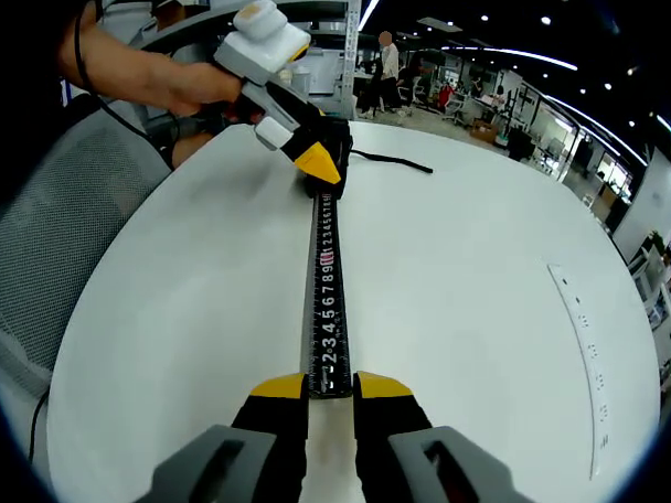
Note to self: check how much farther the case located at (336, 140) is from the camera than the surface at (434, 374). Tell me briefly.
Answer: Just about 3.9 inches.
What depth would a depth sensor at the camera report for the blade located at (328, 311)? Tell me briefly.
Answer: Roughly 5.8 inches.
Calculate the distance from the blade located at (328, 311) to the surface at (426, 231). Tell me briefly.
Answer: Straight line: 5.7 inches.
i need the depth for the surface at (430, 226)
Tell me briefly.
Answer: Around 9.4 inches.
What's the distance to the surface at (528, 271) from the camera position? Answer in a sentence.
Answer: It's 8.0 inches away.
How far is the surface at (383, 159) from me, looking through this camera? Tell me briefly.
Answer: Close to 13.5 inches.
